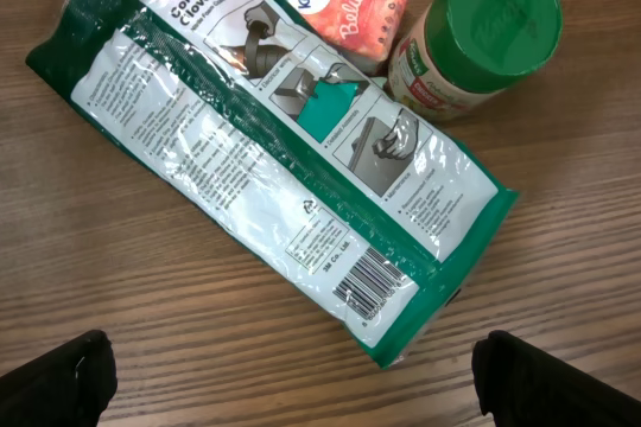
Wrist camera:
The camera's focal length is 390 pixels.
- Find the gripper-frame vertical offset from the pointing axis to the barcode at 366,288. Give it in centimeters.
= down: 6.9
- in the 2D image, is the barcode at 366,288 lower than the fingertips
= no
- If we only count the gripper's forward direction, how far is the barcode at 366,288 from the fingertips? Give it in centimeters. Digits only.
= 11.7
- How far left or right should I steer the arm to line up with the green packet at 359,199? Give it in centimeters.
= right: 3.5
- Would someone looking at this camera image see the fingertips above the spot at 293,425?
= yes
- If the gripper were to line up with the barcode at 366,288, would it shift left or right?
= right
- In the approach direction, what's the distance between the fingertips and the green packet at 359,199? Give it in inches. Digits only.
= 5.3
